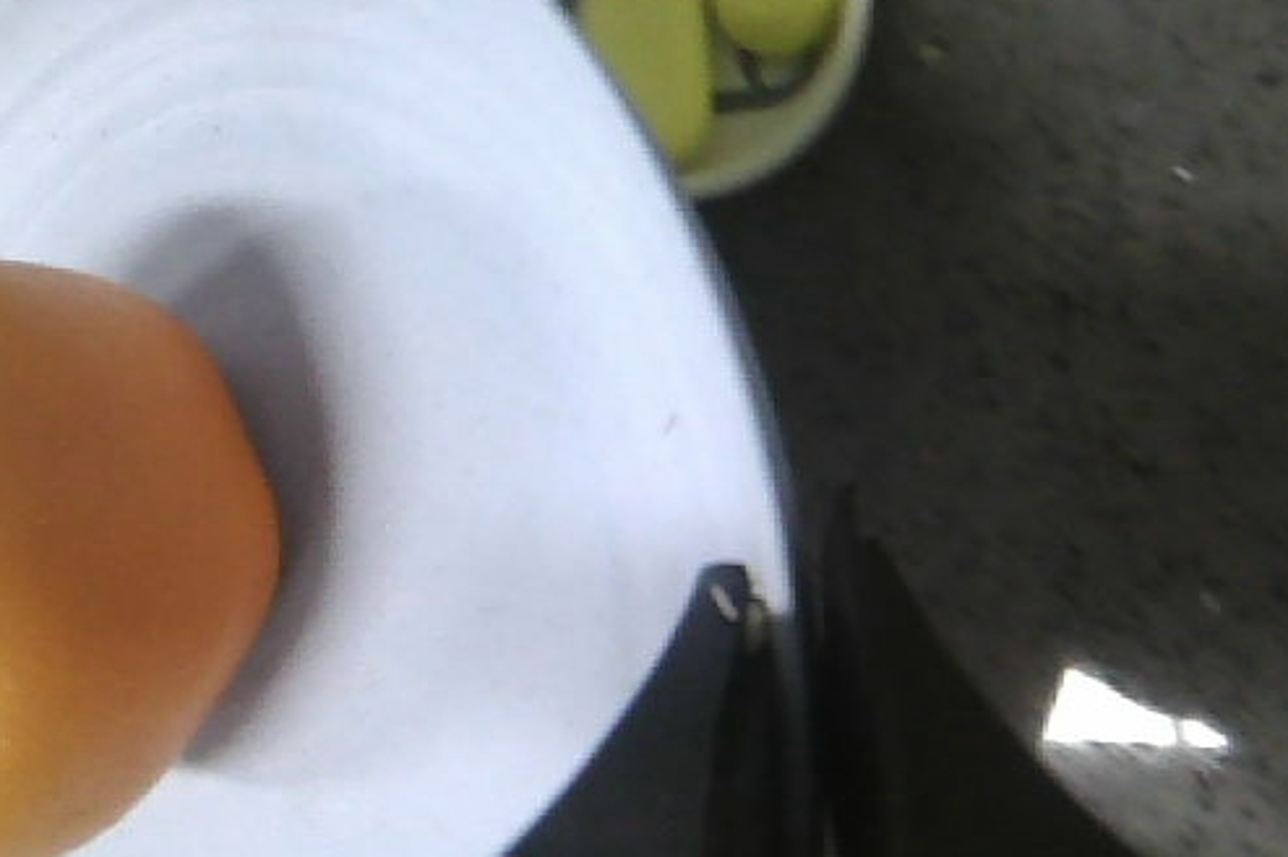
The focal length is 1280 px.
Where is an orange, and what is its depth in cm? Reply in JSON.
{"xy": [113, 519], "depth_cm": 14.3}
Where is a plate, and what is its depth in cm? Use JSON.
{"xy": [264, 89], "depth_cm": 17.0}
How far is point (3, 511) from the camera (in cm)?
13.3
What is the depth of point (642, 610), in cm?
14.0
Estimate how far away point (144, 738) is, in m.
0.15
